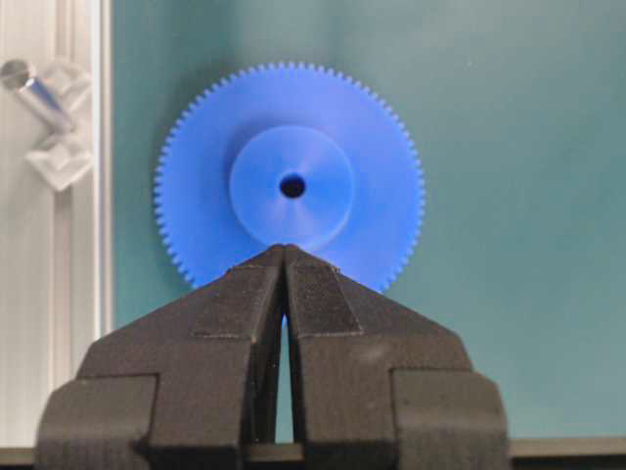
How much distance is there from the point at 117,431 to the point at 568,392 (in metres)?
0.27

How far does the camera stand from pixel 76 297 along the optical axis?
262 mm

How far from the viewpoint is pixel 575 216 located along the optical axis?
0.30m

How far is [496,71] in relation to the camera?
1.034 ft

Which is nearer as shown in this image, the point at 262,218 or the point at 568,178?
the point at 262,218

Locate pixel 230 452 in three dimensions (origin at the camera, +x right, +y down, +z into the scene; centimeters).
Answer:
(-0.9, 2.7, 7.7)

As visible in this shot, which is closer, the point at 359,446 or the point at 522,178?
the point at 359,446

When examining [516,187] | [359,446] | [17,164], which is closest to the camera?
[359,446]

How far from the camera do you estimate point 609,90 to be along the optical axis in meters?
0.32

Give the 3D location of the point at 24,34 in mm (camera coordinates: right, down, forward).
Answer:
(-121, -86, 272)

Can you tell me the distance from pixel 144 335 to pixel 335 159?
7.42 inches

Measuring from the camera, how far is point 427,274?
29.4cm

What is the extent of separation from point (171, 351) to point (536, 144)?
26.3cm

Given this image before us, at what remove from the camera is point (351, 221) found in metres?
0.28

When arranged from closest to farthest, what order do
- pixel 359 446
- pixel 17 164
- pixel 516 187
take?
pixel 359 446, pixel 17 164, pixel 516 187

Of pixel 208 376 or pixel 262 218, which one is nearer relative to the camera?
pixel 208 376

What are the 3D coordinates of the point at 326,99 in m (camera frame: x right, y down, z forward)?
(0.011, -0.061, 0.288)

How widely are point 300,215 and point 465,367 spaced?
0.598ft

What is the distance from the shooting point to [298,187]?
10.89 inches

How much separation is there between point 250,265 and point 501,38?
236mm

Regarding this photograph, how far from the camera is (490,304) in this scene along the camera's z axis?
0.29 m

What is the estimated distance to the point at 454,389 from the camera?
8.6 cm

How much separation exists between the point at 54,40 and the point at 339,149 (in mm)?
135
